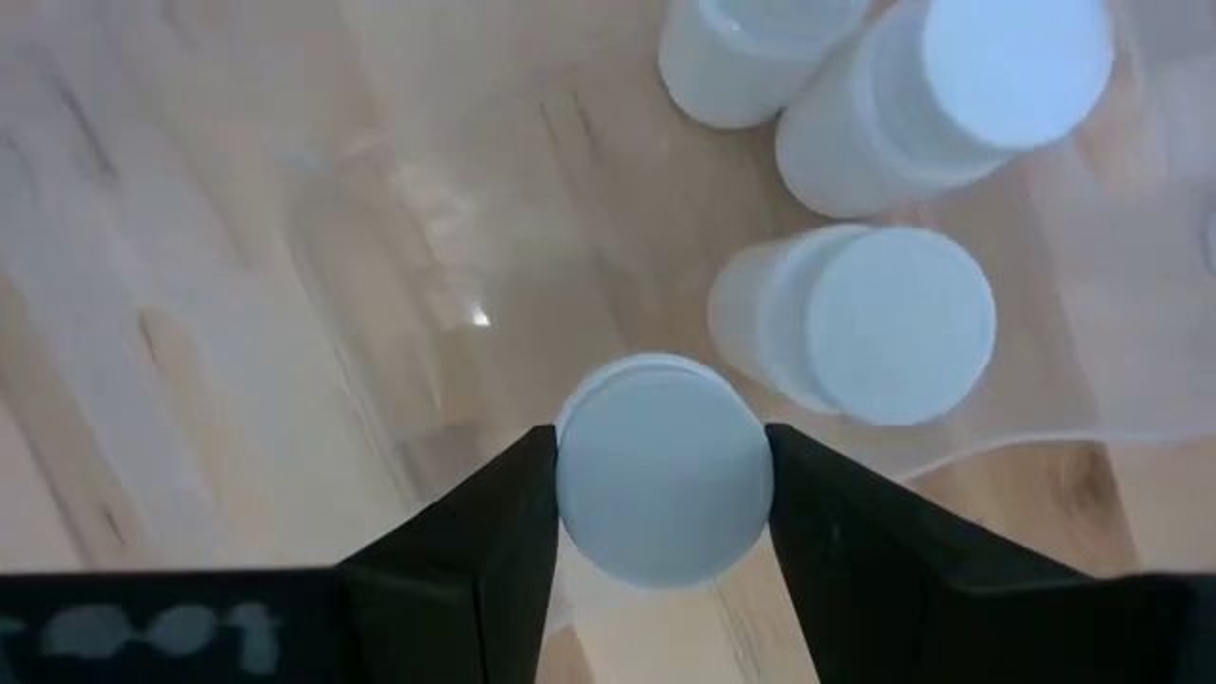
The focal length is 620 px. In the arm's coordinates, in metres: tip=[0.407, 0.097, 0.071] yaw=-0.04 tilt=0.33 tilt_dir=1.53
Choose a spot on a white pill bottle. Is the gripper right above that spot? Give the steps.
White pill bottle: at (664, 468)
Spot straight below the gripper: (669, 454)
Error right in the image ≈ -0.002 m
Error up in the image ≈ 0.000 m
Image right, in the arm's axes = (cos(yaw), sin(yaw)) = (cos(-0.04), sin(-0.04)) = (0.999, -0.040)
Image up, in the arm's axes = (-sin(yaw), cos(yaw)) = (0.040, 0.999)
Move = error right × image right + error up × image up = -0.002 × (0.999, -0.040) + 0.000 × (0.040, 0.999) = (-0.002, 0.000) m
Goal = tip + move = (0.407, 0.097) + (-0.002, 0.000) = (0.405, 0.097) m
Distance to move = √((-0.002)² + 0.000²) = 0.002 m
Lined up (within 0.02 m)? 0.002 < 0.02, so yes
